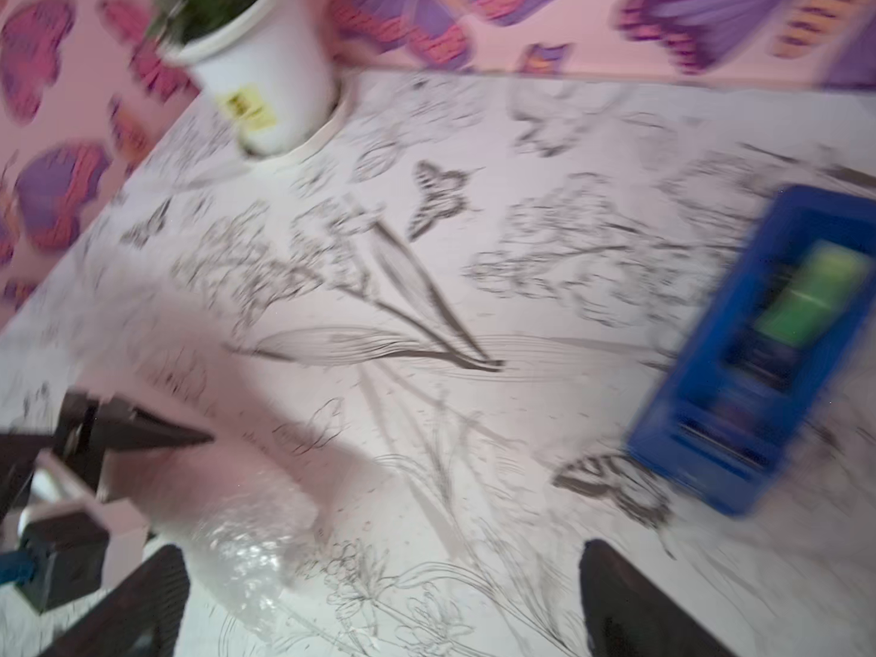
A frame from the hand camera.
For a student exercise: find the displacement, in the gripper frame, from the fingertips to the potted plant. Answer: 140 millimetres left, 157 millimetres up and 393 millimetres forward
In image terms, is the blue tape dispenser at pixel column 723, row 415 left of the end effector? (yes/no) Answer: no
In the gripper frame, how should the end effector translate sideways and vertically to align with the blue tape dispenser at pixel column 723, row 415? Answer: 163 millimetres right and 29 millimetres down
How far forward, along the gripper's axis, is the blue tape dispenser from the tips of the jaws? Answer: 96 millimetres
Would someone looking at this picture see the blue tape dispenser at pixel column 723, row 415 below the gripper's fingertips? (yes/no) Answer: no
